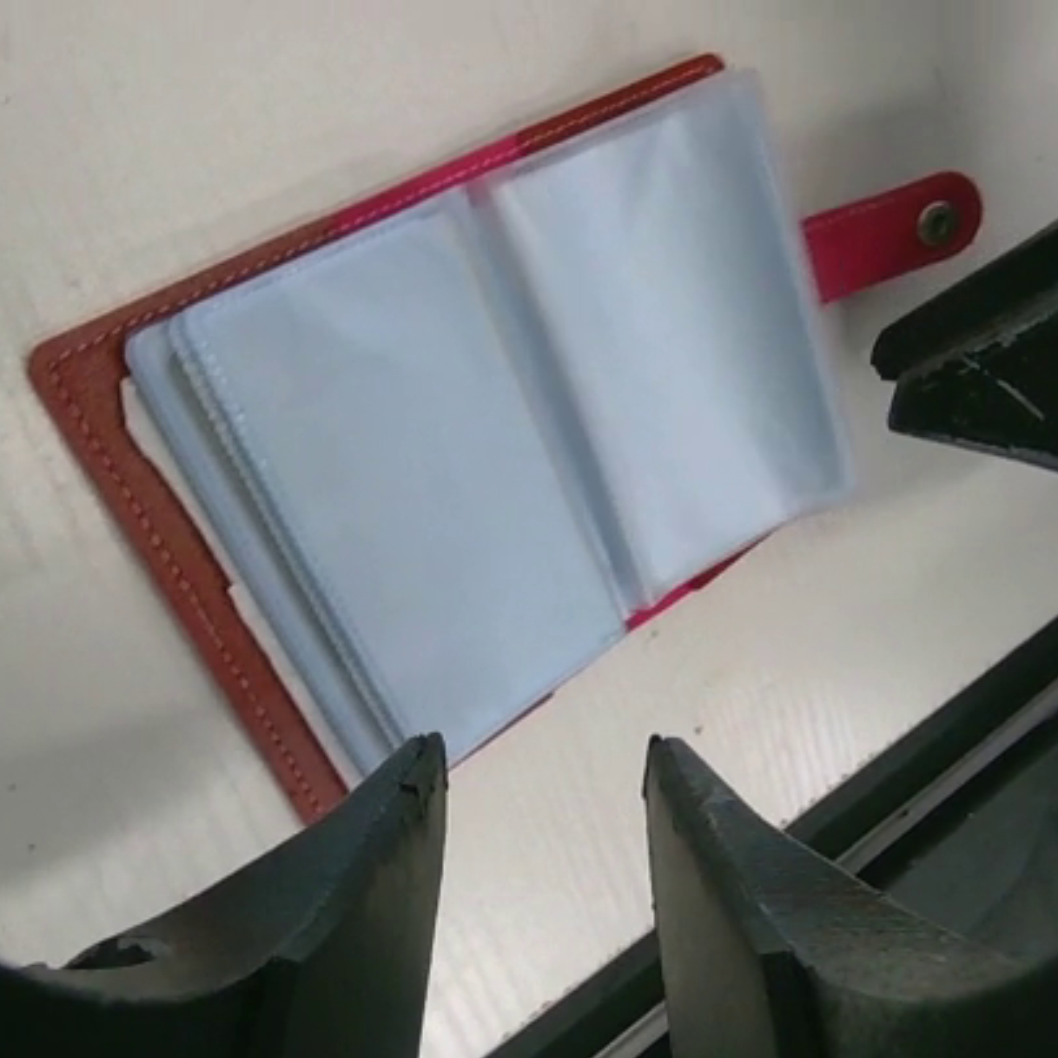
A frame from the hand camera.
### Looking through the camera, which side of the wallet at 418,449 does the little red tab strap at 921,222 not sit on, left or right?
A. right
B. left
B. left

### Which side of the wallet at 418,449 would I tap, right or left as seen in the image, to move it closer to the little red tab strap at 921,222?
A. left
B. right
A. left

